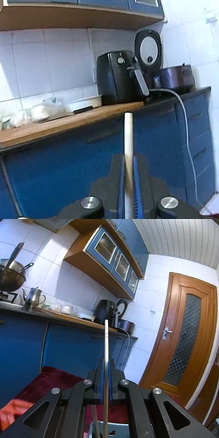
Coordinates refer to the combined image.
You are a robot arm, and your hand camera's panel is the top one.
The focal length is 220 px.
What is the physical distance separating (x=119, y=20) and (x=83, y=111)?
0.684 metres

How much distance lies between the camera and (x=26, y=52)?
1.133 meters

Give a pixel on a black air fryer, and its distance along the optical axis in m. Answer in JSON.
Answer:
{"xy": [120, 76], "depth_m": 1.131}

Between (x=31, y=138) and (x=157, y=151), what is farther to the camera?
(x=157, y=151)

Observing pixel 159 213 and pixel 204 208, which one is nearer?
pixel 159 213

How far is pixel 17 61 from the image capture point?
1101 millimetres

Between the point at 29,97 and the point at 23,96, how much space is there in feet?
0.113

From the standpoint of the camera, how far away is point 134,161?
0.116 meters

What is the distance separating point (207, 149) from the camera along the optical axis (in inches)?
51.90

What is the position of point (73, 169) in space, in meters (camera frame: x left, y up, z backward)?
(0.121, -0.201, -0.713)

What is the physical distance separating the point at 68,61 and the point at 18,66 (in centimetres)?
31.8

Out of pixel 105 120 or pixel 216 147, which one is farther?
pixel 216 147

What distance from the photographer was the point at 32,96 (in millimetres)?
1150

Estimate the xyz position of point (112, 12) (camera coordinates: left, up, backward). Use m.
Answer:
(-0.009, 0.547, -1.163)

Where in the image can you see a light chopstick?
(128, 142)

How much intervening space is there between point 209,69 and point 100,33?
0.774 meters

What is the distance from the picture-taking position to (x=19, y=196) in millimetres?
588

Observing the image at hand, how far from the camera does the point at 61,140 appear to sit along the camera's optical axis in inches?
27.28

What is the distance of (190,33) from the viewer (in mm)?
1344
